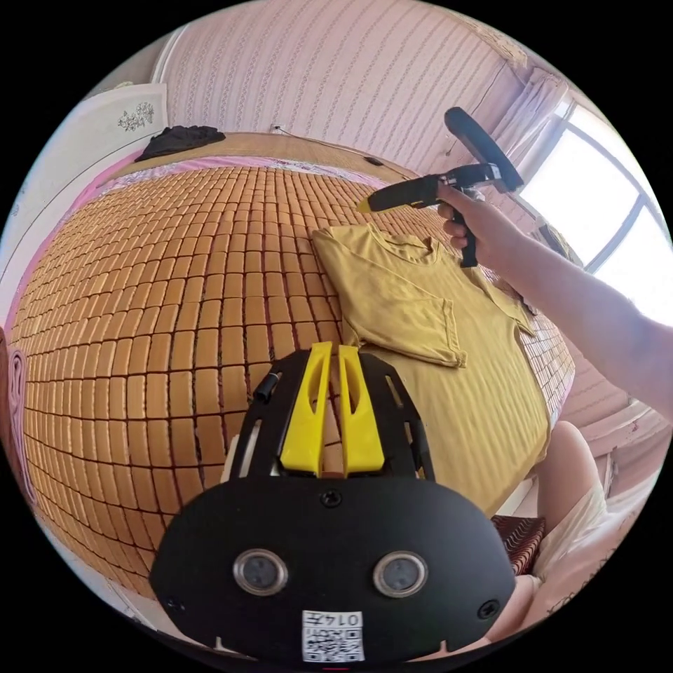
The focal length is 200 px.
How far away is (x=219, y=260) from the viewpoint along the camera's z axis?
0.209 metres

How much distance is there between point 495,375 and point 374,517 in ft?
1.146

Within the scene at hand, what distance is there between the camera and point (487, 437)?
206mm

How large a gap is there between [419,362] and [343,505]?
0.207 metres

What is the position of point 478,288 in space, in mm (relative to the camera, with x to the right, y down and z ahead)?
(341, -133, 403)

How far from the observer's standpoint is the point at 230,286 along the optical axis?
198 millimetres

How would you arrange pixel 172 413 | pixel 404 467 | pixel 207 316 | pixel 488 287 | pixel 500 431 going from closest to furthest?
pixel 404 467 < pixel 172 413 < pixel 207 316 < pixel 500 431 < pixel 488 287

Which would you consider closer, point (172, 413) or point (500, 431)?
point (172, 413)

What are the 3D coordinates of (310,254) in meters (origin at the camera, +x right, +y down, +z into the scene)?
(-0.041, -0.127, 0.267)

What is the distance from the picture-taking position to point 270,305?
201 mm

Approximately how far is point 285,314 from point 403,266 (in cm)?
24.0

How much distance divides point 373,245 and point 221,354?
305 mm

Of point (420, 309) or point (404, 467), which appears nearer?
point (404, 467)

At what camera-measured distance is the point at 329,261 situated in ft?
0.847

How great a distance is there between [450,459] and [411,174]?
5.688 ft

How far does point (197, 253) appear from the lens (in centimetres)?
20.4

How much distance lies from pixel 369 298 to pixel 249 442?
22.8 centimetres

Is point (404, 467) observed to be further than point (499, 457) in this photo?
No

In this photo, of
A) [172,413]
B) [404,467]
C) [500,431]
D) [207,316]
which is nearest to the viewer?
[404,467]

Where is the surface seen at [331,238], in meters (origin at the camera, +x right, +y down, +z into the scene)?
(-0.012, -0.162, 0.281)

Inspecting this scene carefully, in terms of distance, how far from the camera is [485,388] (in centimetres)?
24.9

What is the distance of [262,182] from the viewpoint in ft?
1.181

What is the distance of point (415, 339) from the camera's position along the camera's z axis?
0.786 feet
